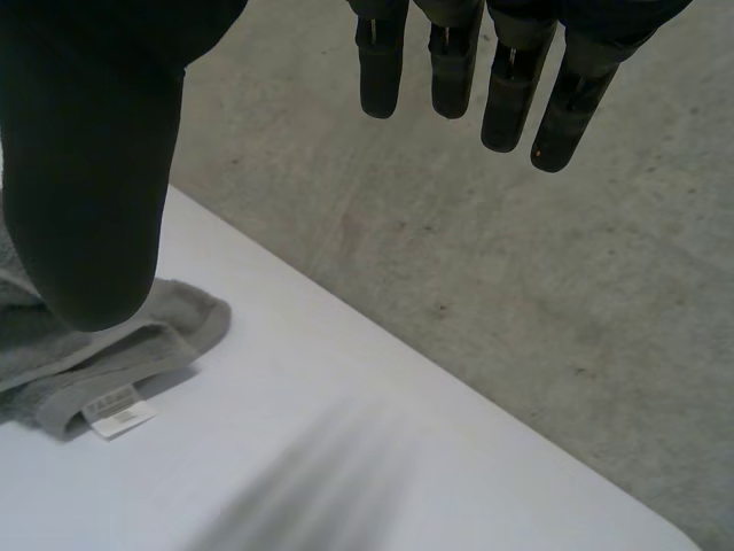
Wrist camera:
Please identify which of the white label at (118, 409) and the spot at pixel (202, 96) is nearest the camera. The white label at (118, 409)
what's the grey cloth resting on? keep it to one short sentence the grey cloth is on a white tabletop.
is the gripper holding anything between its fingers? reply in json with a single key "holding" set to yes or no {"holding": "no"}
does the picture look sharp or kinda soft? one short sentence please it looks a bit soft and grainy.
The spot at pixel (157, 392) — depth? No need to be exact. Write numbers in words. Fourteen inches
